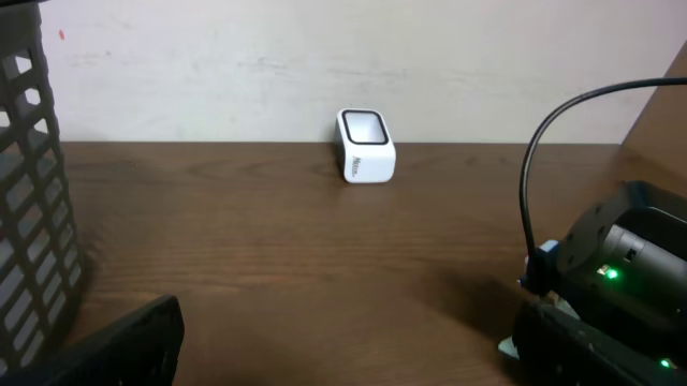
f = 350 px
sensor-to-spot at pixel 135,27 distance (cm) = 51.9
the spot at pixel 600,340 to the spot at pixel 148,59 straight line (cm) = 64.7
the spot at pixel 600,340 distance from viewpoint (cm) = 6.8
